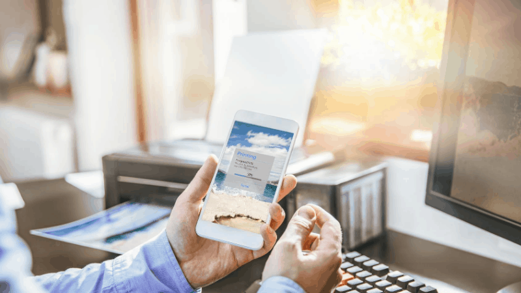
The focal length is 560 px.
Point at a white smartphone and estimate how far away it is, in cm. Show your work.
Position in the image: (247, 179)
Endpoints: (223, 241), (271, 116)
Apparent size = √((271 − 223)² + (241 − 116)²) = 134 px
Physical size ≈ 14.5 cm
Depth = focal length × physical size ÷ apparent size = 560 × 14.5 ÷ 134 = 60.6 cm
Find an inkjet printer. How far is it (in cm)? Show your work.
Position in the image: (176, 169)
Endpoints: (104, 177), (333, 153)
Apparent size = √((333 − 104)² + (177 − 153)²) = 230 px
Physical size ≈ 33.6 cm
Depth = focal length × physical size ÷ apparent size = 560 × 33.6 ÷ 230 = 81.8 cm
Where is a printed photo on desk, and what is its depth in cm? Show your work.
Position in the image: (112, 228)
Endpoints: (33, 234), (167, 217)
Apparent size = √((167 − 33)² + (234 − 217)²) = 135 px
Physical size ≈ 18.3 cm
Depth = focal length × physical size ÷ apparent size = 560 × 18.3 ÷ 135 = 75.9 cm
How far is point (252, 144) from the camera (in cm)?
61.9
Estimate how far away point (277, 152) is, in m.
0.607
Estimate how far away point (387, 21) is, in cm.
81.0
